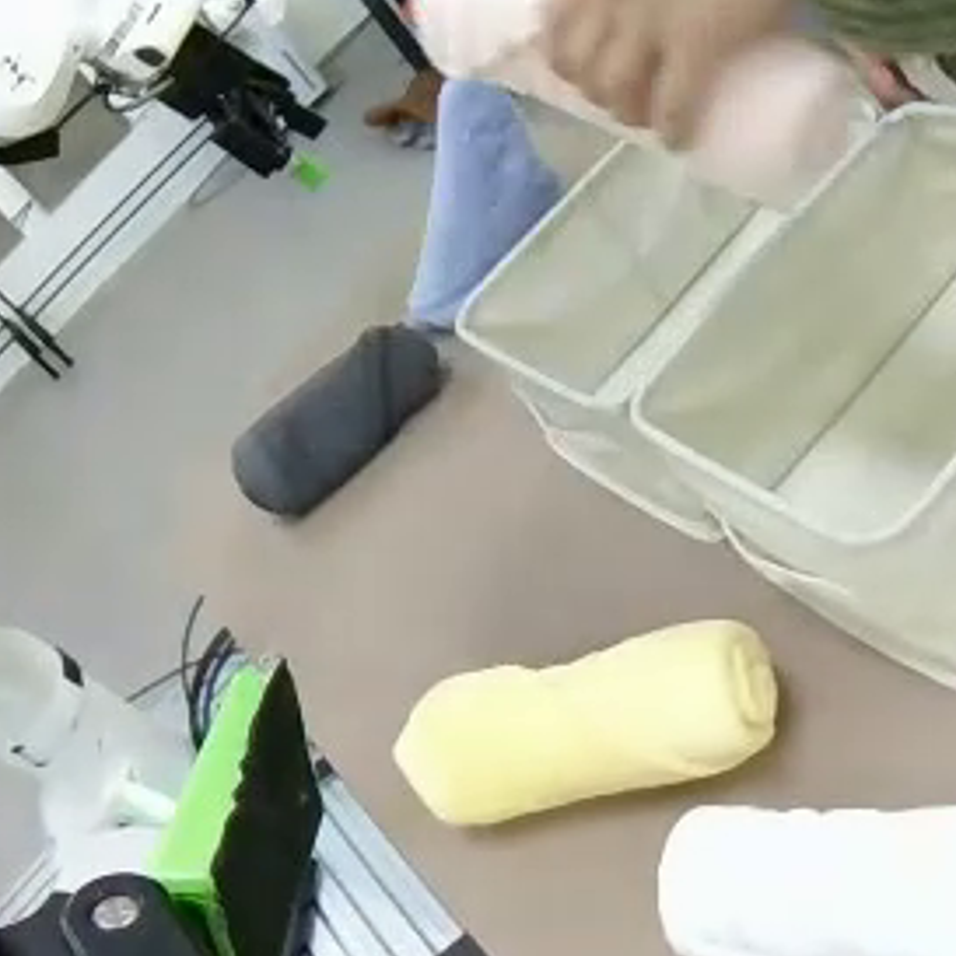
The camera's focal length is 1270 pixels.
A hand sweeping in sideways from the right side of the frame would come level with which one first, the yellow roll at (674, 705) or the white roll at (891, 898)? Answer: the white roll
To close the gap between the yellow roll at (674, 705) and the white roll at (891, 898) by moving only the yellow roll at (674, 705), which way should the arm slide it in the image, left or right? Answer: right
